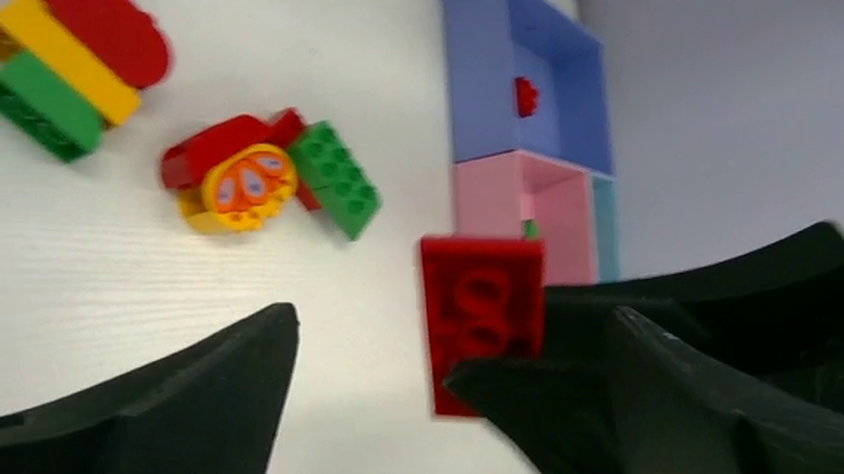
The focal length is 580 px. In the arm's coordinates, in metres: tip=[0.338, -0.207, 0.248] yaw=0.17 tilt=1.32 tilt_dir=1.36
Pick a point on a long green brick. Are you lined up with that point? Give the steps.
Long green brick: at (37, 101)
Where the gripper would land if lowered vertically: (73, 349)
Gap right in the image ≈ -0.042 m
Gap up in the image ≈ 0.103 m
Image right, in the arm's axes = (cos(yaw), sin(yaw)) = (cos(0.17), sin(0.17)) = (0.986, 0.169)
Image up, in the arm's axes = (-sin(yaw), cos(yaw)) = (-0.169, 0.986)
Move = gap right · image right + gap up · image up = -0.042 · (0.986, 0.169) + 0.103 · (-0.169, 0.986) = (-0.059, 0.094) m
New position = tip + move = (0.338, -0.207) + (-0.059, 0.094) = (0.279, -0.113) m
Distance to move = √((-0.059)² + 0.094²) = 0.111 m
Lined up (within 0.02 m)? 0.111 ≥ 0.02, so no
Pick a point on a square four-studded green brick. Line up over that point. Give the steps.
Square four-studded green brick: at (327, 168)
Where the gripper would land if lowered vertically: (73, 349)
Gap right in the image ≈ 0.114 m
Gap up in the image ≈ 0.121 m
Image right, in the arm's axes = (cos(yaw), sin(yaw)) = (cos(0.17), sin(0.17)) = (0.986, 0.169)
Image up, in the arm's axes = (-sin(yaw), cos(yaw)) = (-0.169, 0.986)
Move = gap right · image right + gap up · image up = 0.114 · (0.986, 0.169) + 0.121 · (-0.169, 0.986) = (0.092, 0.139) m
New position = tip + move = (0.338, -0.207) + (0.092, 0.139) = (0.430, -0.068) m
Distance to move = √(0.092² + 0.139²) = 0.167 m
Already lined up (within 0.02 m)? 0.167 ≥ 0.02, so no
